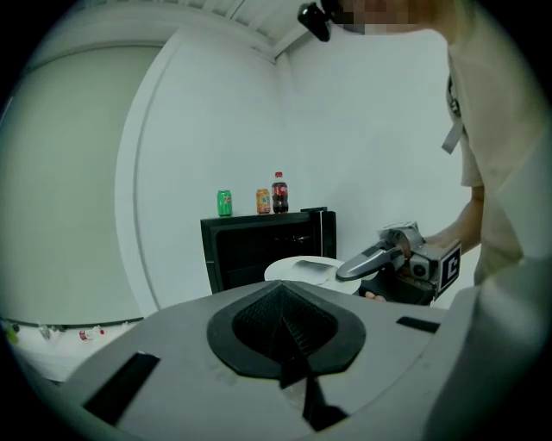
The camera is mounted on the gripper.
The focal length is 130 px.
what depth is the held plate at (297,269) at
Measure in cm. 21.1
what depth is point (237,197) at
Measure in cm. 70.8
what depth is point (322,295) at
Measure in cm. 8.0
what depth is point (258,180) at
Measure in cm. 78.6
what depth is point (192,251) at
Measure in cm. 56.2
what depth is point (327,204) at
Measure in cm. 79.4
